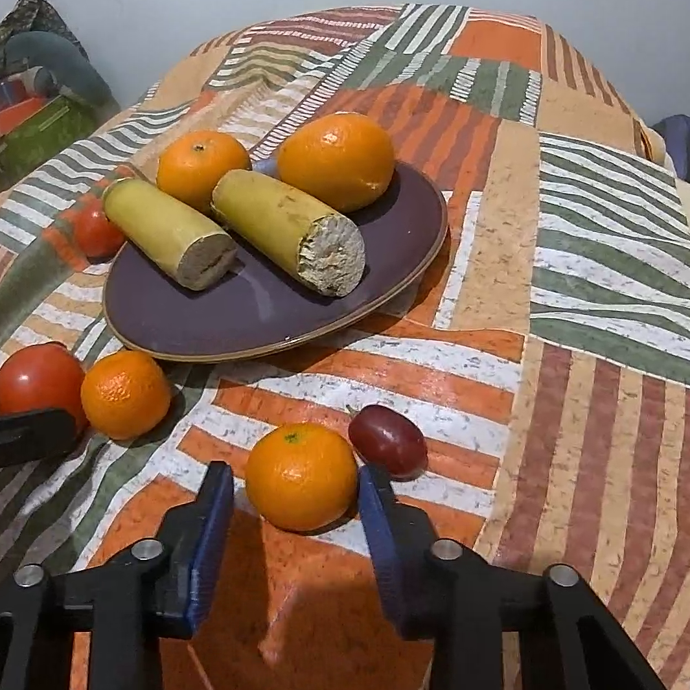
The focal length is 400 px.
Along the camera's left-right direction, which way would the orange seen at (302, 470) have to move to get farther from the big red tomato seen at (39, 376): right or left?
right

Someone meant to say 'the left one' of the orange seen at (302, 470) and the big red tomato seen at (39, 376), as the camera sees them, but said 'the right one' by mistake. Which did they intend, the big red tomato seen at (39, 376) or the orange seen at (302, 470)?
the big red tomato

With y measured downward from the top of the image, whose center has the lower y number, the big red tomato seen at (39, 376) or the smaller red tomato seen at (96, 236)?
the smaller red tomato

